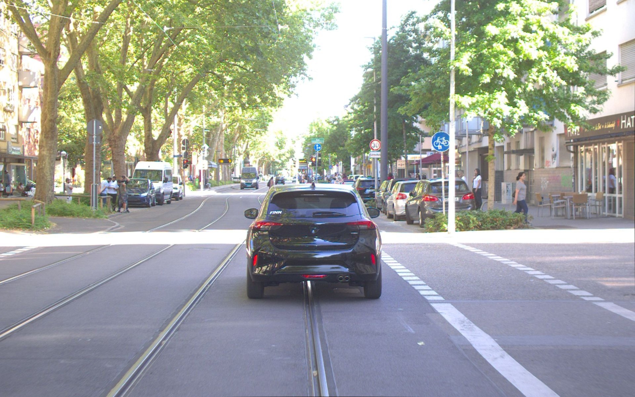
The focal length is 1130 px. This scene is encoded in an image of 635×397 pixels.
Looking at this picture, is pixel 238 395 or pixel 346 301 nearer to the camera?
pixel 238 395

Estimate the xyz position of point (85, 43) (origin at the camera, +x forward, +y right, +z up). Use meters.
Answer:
(57.54, -11.68, 7.62)

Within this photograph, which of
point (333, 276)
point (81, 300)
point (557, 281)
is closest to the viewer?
point (333, 276)

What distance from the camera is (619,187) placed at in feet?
127

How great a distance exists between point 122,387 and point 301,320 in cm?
396

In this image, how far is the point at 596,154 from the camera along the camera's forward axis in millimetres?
41809

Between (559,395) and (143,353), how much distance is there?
3637 mm

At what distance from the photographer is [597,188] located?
41.8 metres

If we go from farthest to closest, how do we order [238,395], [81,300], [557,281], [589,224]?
[589,224], [557,281], [81,300], [238,395]

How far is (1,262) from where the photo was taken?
21.2 metres

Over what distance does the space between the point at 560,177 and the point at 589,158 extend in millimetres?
5304

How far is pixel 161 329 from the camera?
11508mm

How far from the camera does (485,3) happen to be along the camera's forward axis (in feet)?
110

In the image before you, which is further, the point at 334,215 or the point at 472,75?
the point at 472,75

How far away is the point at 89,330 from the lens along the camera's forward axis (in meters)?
11.4

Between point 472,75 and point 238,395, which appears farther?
point 472,75

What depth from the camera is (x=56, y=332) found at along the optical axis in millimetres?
11230

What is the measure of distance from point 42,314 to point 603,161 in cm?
3065

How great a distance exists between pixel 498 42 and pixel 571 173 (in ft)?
47.9

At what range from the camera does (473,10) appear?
108 ft

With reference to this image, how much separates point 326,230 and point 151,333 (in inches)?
117

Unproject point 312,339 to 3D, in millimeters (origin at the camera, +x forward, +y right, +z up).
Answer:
(10807, -27, -1377)

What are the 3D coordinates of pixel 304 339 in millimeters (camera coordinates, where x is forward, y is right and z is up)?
(10709, -99, -1365)
